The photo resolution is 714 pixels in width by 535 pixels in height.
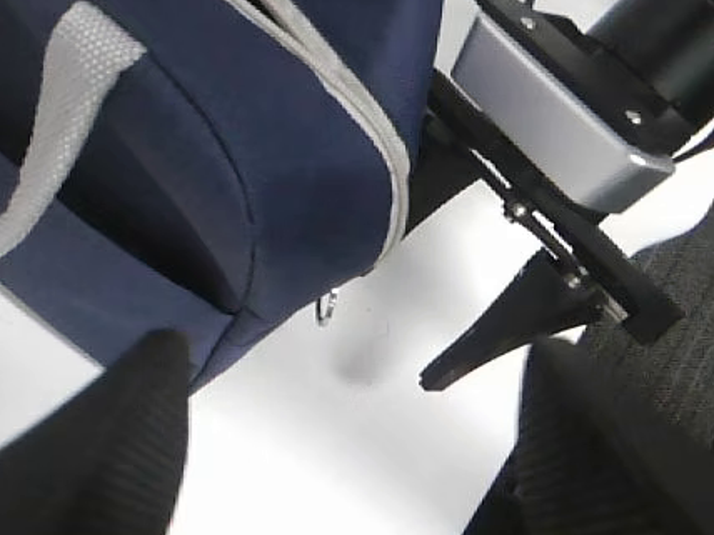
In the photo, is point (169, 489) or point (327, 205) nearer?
point (169, 489)

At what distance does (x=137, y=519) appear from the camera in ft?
0.321

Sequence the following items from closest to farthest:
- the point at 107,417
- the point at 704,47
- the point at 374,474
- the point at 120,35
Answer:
the point at 107,417 → the point at 120,35 → the point at 704,47 → the point at 374,474

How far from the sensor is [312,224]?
22.5cm

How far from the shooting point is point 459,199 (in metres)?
0.449

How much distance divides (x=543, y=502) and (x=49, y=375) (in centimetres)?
31.1

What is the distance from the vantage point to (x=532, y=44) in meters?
0.252

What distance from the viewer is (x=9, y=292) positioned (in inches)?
15.08

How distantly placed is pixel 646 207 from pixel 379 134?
30.1cm

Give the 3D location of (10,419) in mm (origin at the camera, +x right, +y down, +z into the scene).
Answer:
(-153, 66, 370)

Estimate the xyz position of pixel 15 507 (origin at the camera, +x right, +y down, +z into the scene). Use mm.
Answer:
(-29, 20, 72)

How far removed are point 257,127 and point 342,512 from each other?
0.791ft

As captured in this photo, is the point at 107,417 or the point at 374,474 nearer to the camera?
the point at 107,417

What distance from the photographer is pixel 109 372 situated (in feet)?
0.332

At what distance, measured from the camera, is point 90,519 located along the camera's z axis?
0.079 metres

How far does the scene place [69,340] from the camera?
14.69 inches

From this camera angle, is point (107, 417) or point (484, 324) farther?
point (484, 324)

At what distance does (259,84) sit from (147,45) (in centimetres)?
2.8

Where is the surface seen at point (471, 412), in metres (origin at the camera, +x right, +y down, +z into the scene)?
(0.057, 0.072, 0.418)

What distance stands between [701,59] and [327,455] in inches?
9.46

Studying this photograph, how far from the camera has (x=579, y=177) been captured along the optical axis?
10.02 inches

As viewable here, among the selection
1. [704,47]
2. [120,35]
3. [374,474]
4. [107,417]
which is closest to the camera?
[107,417]

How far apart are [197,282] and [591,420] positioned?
6.84 inches
